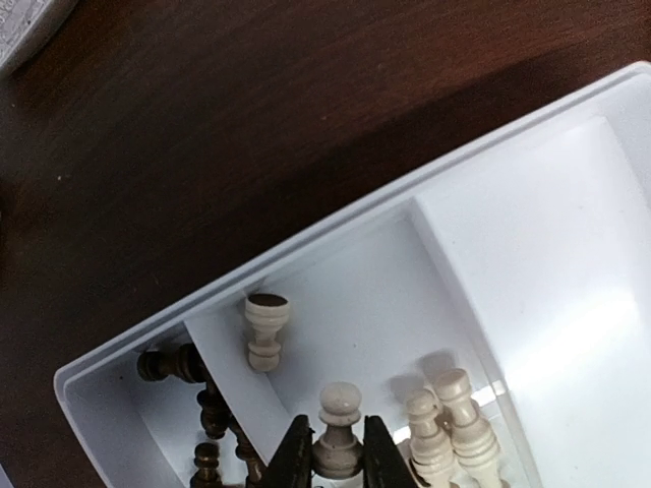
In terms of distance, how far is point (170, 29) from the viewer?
14.0 centimetres

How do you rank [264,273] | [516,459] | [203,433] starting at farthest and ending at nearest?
[203,433], [516,459], [264,273]

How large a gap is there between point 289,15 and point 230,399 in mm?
160

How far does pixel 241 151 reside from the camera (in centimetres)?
13.4

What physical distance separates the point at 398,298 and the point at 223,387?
2.67 inches

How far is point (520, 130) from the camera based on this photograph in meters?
0.080

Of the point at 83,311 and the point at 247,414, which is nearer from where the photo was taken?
the point at 247,414

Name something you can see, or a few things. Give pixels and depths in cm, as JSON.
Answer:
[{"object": "cream pawn", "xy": [340, 419], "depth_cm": 8.4}, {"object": "white tray", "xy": [550, 304], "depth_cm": 11.2}]

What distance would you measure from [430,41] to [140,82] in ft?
0.468

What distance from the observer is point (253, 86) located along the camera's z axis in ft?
0.436

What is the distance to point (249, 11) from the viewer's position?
0.133 m

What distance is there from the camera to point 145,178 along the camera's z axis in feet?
0.464

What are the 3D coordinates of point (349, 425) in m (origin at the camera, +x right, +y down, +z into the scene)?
(0.004, 0.046, 0.085)

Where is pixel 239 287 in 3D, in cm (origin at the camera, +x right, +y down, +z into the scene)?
(-2.7, 0.9, 9.5)

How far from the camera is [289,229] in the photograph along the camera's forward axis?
0.429 feet

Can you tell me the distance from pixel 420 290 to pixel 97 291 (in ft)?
0.513

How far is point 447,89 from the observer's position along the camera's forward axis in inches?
4.76

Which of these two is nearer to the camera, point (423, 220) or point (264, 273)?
point (264, 273)
